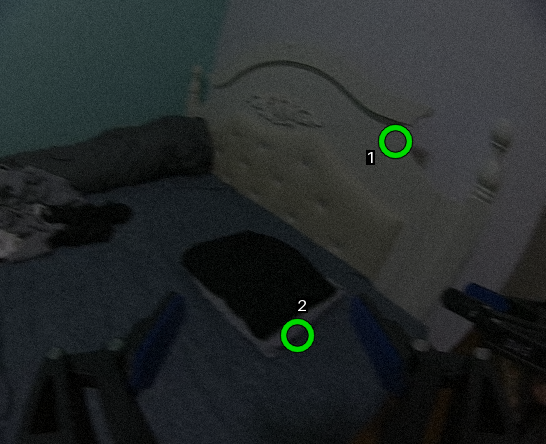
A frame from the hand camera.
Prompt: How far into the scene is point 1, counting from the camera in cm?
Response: roughly 54.6 centimeters

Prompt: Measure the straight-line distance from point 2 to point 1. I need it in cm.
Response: roughly 52.8 centimeters

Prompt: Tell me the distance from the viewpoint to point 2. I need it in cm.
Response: roughly 46.7 centimeters

